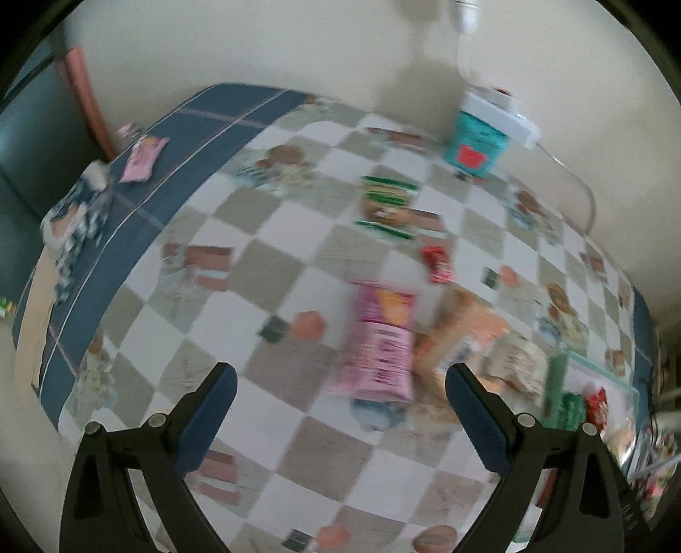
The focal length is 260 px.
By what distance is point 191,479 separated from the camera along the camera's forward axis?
0.162 metres

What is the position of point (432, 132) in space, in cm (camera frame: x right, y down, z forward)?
(16.1, -27.9, 37.3)

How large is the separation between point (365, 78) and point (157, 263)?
42.8 centimetres

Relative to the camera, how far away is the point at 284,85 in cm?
39.8

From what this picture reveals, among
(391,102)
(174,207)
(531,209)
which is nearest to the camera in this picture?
(174,207)

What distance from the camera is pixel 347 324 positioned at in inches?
9.27

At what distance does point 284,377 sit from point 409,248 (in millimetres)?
183

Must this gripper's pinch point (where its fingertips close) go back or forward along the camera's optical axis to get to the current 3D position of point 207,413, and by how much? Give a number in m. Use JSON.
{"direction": "back", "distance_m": 0.054}

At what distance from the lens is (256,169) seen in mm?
302

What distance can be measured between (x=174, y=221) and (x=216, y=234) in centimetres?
6.7

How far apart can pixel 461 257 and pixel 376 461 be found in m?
0.232

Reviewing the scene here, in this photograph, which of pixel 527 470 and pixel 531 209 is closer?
pixel 527 470

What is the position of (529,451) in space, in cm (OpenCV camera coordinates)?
(5.5, 4.6, 5.0)

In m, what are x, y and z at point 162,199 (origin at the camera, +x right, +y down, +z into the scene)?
(-0.236, -0.124, 0.274)

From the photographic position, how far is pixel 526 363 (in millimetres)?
215

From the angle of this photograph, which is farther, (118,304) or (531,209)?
(531,209)

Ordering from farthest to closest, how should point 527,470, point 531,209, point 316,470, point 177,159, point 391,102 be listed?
1. point 391,102
2. point 531,209
3. point 177,159
4. point 316,470
5. point 527,470

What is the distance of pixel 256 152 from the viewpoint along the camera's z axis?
315 mm

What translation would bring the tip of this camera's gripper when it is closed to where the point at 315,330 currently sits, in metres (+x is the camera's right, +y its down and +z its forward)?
(-0.021, 0.000, 0.100)

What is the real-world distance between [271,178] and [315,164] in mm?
61

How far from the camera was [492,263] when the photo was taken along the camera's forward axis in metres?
0.279

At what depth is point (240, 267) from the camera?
0.247 meters

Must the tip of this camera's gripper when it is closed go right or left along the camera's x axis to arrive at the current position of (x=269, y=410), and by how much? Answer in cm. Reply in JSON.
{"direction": "left", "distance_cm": 5.9}

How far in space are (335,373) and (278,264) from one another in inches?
4.61

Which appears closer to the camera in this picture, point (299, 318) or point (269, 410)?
point (269, 410)

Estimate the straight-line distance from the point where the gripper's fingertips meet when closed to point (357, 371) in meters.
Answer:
0.063

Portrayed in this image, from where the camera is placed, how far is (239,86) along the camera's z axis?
412mm
